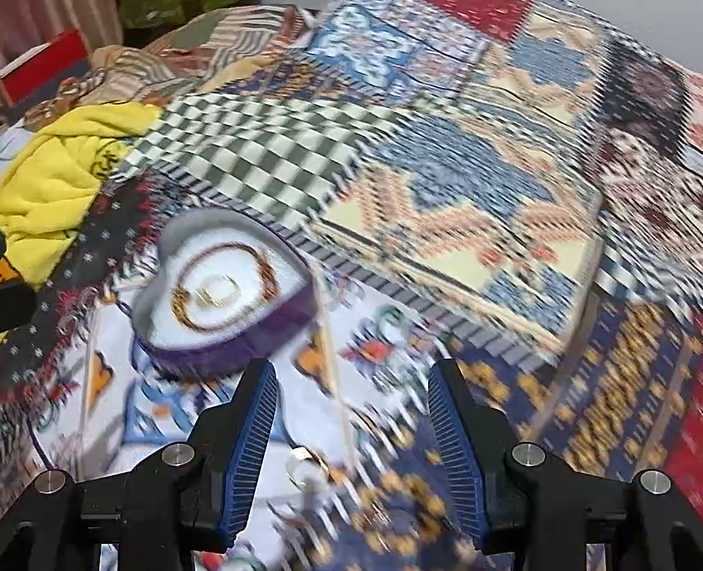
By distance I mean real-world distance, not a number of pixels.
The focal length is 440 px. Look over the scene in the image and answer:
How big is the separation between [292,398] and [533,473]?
0.163 m

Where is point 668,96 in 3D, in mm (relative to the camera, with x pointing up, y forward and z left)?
(263, 464, -458)

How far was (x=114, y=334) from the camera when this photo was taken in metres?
0.234

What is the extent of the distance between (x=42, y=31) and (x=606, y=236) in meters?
1.933

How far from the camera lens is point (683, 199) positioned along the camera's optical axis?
41.5 cm

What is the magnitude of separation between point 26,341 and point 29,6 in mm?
1712

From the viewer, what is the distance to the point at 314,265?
270 mm

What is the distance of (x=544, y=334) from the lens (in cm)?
21.7

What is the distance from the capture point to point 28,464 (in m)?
0.183

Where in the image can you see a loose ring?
(306, 466)

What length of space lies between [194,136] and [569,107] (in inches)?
17.72

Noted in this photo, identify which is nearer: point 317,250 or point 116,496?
point 116,496

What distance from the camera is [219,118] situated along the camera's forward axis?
37.7 cm

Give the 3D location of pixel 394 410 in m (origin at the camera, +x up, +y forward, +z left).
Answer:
(-0.064, 0.219, -0.022)

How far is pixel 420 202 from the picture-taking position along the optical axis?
27.3cm

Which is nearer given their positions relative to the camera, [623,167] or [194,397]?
[194,397]

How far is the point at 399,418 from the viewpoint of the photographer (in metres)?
0.216

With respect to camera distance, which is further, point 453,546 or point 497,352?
point 497,352
